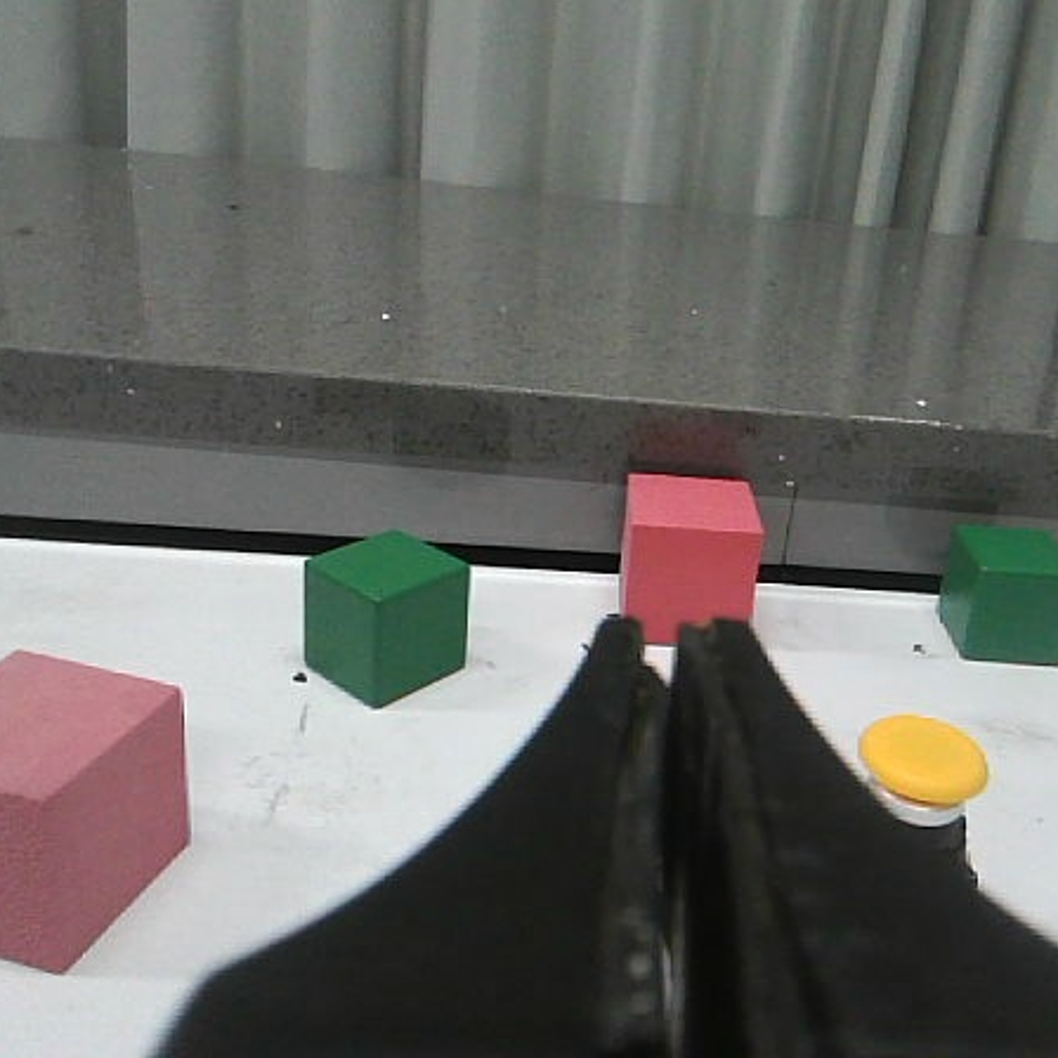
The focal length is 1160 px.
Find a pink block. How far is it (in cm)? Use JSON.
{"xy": [43, 799], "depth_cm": 30.7}
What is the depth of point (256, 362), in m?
0.56
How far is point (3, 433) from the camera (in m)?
0.55
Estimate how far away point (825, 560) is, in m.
0.60
